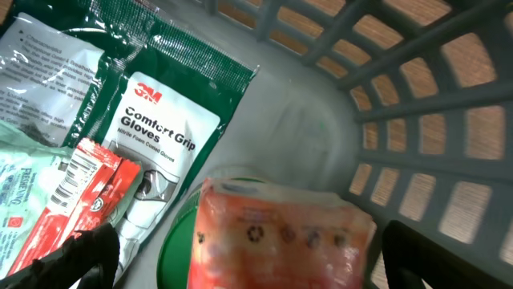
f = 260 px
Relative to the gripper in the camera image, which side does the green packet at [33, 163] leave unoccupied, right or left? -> Right.
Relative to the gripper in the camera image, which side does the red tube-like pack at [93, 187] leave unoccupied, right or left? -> Right.
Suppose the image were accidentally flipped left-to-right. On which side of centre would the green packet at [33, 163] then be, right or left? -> Right.
